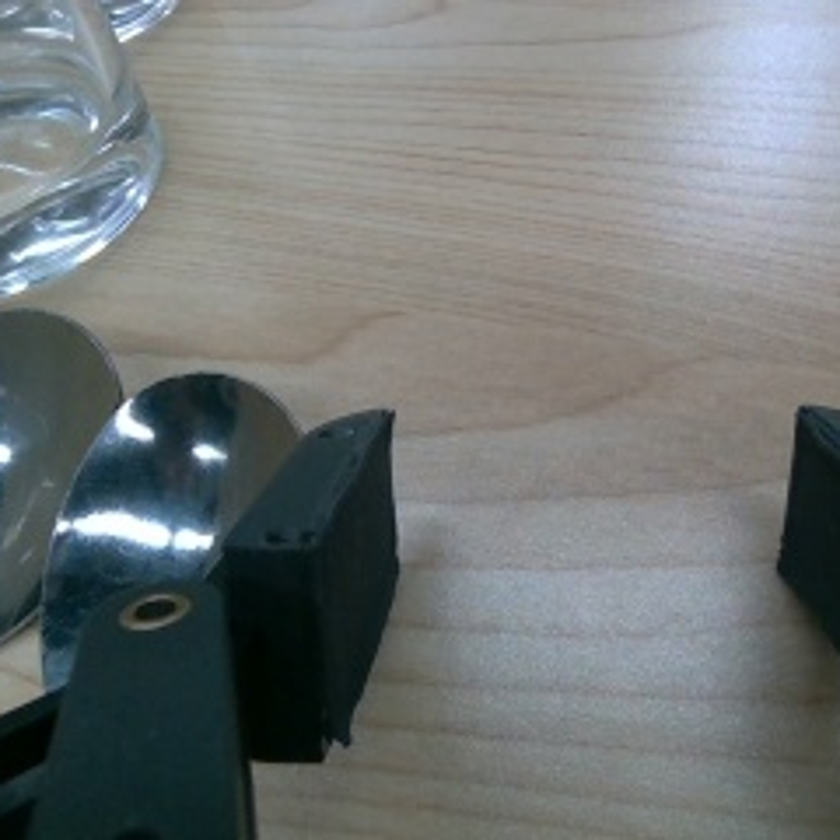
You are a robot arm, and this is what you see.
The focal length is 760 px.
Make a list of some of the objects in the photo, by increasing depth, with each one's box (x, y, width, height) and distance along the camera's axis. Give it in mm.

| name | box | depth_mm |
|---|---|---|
| black plastic object | [28, 581, 228, 259] | 59 |
| black plastic object | [220, 410, 179, 353] | 74 |
| silver metal spoon | [42, 374, 259, 316] | 97 |

